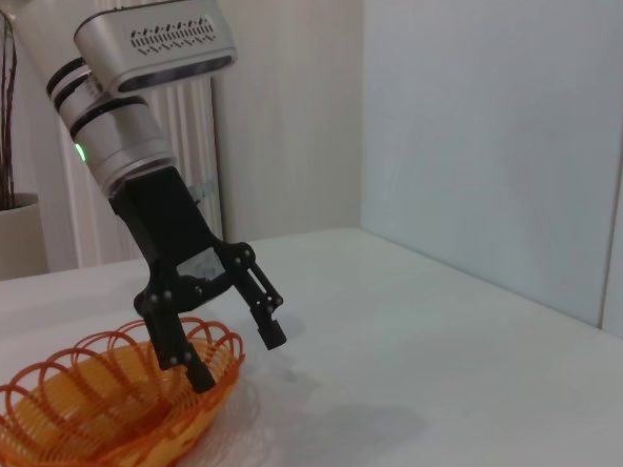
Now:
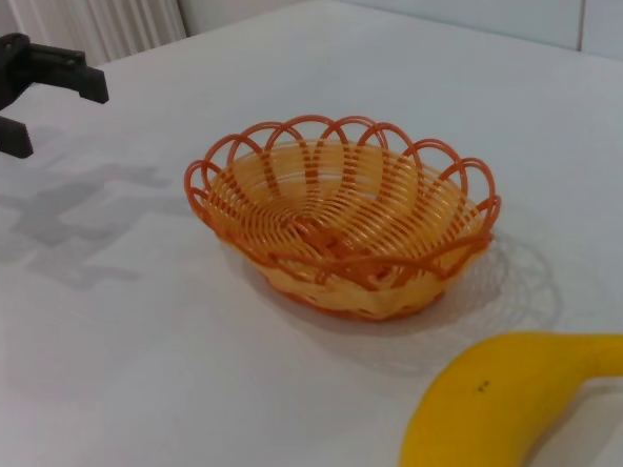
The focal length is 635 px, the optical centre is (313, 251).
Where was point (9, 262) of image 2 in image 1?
hidden
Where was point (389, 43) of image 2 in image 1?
[417, 285]
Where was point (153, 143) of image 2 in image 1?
hidden
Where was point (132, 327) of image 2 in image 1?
out of view
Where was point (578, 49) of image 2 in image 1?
[598, 327]
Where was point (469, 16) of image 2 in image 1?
[494, 274]
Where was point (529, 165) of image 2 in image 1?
[552, 447]
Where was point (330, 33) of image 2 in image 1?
[362, 264]
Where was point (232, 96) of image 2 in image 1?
hidden
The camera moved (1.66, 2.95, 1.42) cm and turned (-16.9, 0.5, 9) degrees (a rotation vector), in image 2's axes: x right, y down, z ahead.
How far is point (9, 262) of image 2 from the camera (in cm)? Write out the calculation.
Match in image 1: hidden, so can't triangulate
Estimated depth ≈ 39.6 cm
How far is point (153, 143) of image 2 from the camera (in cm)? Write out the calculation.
Match in image 1: hidden, so can't triangulate
Estimated depth ≈ 51.8 cm
